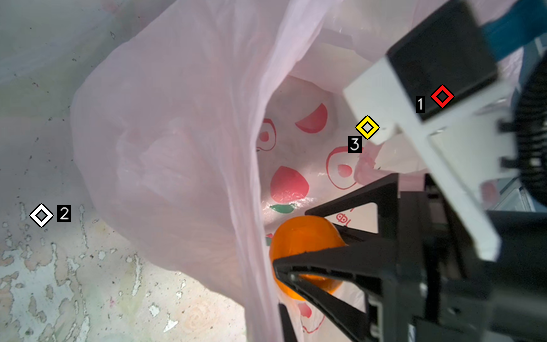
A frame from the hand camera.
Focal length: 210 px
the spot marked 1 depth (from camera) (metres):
0.08
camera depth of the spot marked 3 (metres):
0.09
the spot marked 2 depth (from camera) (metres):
0.21
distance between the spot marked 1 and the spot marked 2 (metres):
0.33
